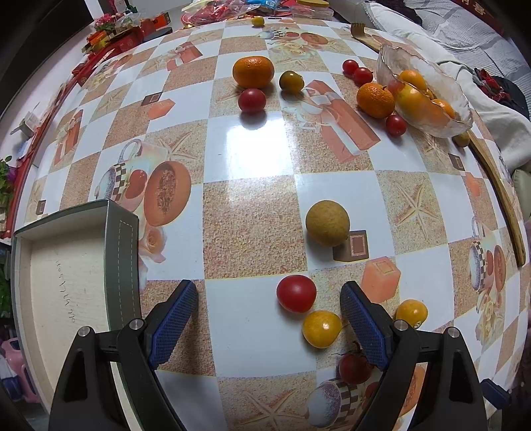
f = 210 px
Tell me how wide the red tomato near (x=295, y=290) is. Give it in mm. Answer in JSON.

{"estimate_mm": 22}

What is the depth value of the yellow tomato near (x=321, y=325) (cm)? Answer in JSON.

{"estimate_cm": 9.6}

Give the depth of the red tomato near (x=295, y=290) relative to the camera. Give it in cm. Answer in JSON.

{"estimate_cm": 10.2}

